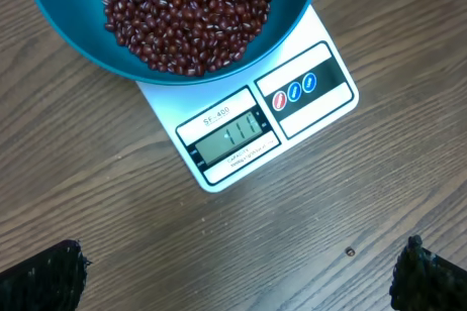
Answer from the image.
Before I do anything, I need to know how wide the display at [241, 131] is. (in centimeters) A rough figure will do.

2

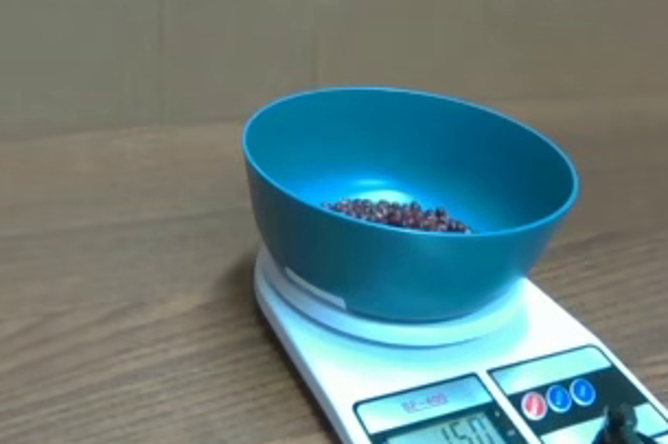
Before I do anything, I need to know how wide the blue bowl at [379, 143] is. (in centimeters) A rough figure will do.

15

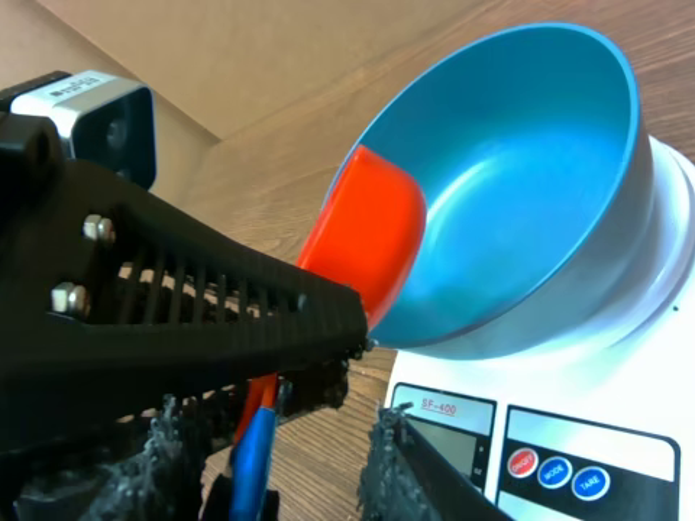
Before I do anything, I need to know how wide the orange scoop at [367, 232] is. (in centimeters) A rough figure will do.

3

